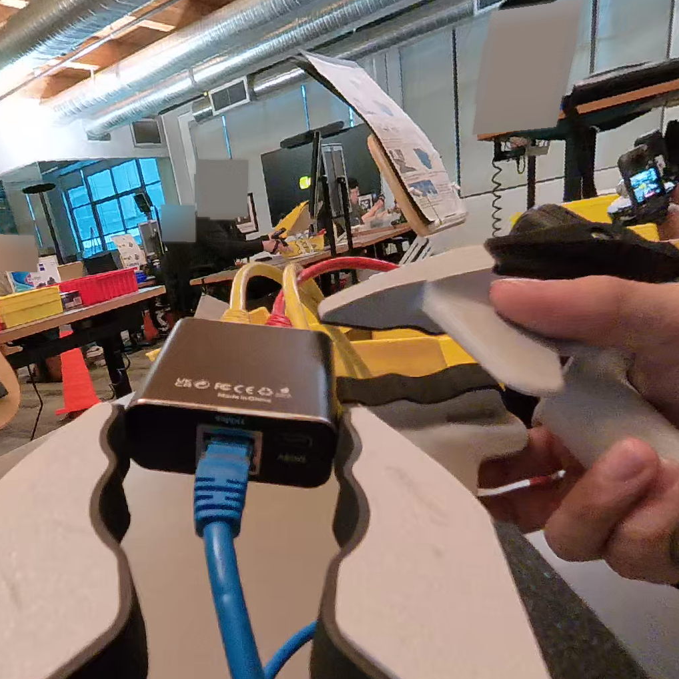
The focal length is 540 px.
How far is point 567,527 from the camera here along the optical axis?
0.601ft

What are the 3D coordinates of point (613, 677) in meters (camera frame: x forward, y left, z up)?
(0.066, -0.033, -0.042)

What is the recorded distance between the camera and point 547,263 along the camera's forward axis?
0.647ft

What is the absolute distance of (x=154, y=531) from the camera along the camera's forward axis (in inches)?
14.22

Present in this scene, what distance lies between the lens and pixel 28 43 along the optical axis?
177.72 inches

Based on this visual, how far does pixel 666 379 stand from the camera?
0.635 feet

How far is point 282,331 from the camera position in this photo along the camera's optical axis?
0.527 feet

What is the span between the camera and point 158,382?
12.6cm

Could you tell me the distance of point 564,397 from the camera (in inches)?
7.99

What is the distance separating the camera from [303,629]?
22.7 cm
